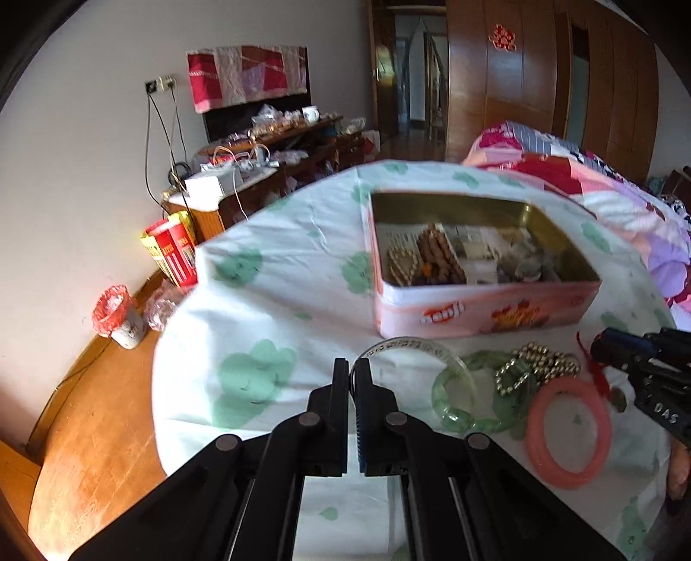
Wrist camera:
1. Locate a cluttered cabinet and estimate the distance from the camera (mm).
(259,172), 1055 mm
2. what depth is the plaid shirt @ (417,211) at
Can't see any plaid shirt.
